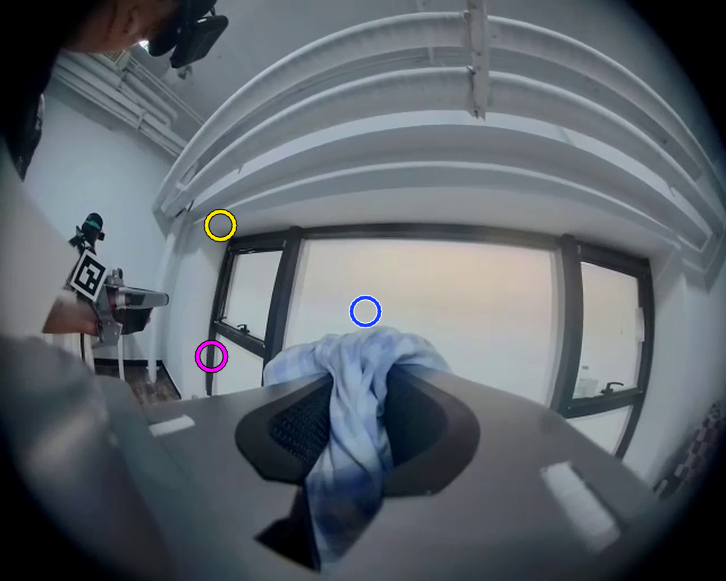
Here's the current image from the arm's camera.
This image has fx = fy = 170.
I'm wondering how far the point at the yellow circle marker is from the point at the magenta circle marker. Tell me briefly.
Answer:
Looks like 49.4 inches.
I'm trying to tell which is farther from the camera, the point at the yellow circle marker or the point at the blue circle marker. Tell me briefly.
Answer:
The point at the yellow circle marker is more distant.
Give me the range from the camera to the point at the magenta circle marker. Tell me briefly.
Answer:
It's 51.1 inches away.
